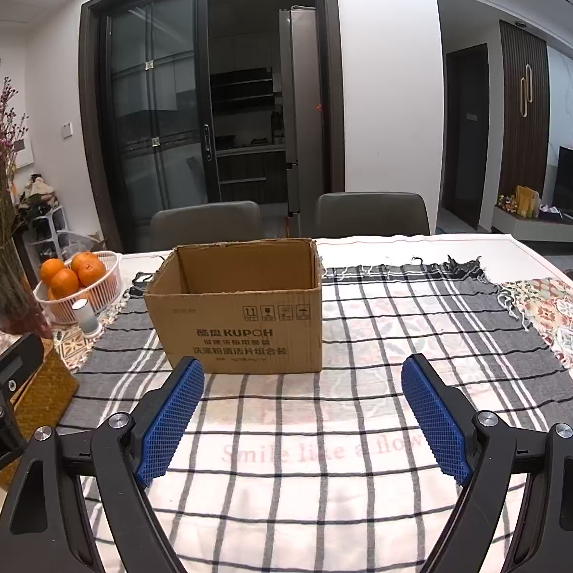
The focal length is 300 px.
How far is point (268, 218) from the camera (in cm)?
316.1
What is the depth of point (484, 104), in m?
2.236
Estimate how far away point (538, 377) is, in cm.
34.7
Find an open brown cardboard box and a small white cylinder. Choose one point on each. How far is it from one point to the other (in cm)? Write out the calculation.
Open brown cardboard box: at (239, 311), depth ≈ 35.4 cm
Small white cylinder: at (86, 316), depth ≈ 47.8 cm
Difference across the image ≈ 35.6 cm
Depth difference = 47.8 − 35.4 = 12.4 cm
Total distance = √(difference across the image² + depth difference²) = √(35.6² + 12.4²) = 37.7 cm
